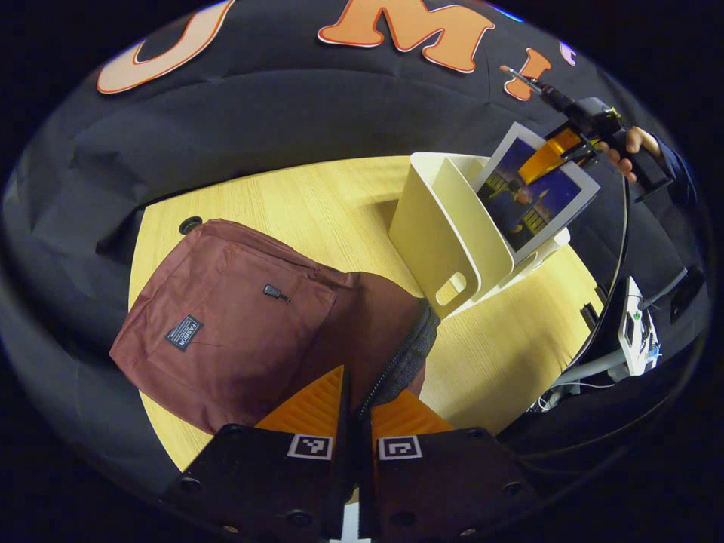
Find the depth of the maroon schoolbag near <230, 324>.
Answer: approximately 10.0 inches
Checking: how far is the maroon schoolbag near <230, 324> from the point at <179, 354>?
Answer: approximately 3.3 inches
How far is the wooden table near <320, 204> away from the bookshelf near <437, 226>?
Answer: approximately 10.2 inches
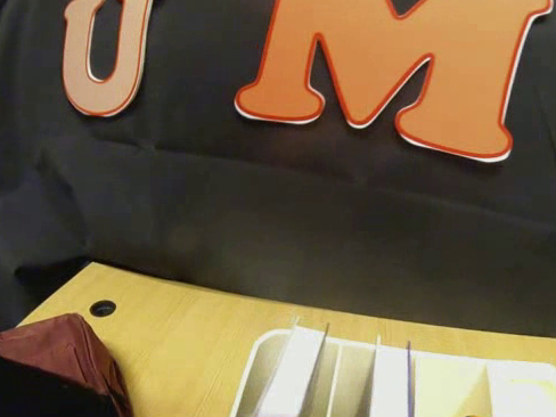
Find the depth of the point at <174, 193>.
Answer: approximately 22.9 inches
Checking: how far is the point at <174, 193> from the white bookshelf near <521, 395>?
Answer: approximately 22.5 inches
How far is the point at <492, 294> away from the point at <459, 14>?
Answer: approximately 19.2 inches
